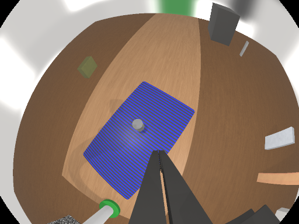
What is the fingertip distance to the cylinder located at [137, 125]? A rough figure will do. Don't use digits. twenty-six centimetres
